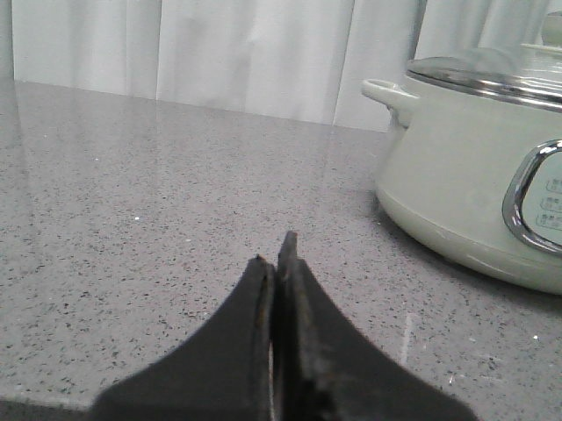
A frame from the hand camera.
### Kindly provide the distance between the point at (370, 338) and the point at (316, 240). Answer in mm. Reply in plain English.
The estimated distance from the point at (316, 240) to the point at (370, 338) is 114 millimeters.

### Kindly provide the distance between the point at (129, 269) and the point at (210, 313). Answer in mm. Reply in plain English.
The estimated distance from the point at (210, 313) to the point at (129, 269) is 69 millimeters.

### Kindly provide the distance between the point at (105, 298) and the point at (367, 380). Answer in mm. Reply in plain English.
The estimated distance from the point at (367, 380) to the point at (105, 298) is 222 millimeters.

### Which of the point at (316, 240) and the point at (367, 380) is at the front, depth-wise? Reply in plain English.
In this photo, of the point at (316, 240) and the point at (367, 380), the one closer to the camera is the point at (367, 380).

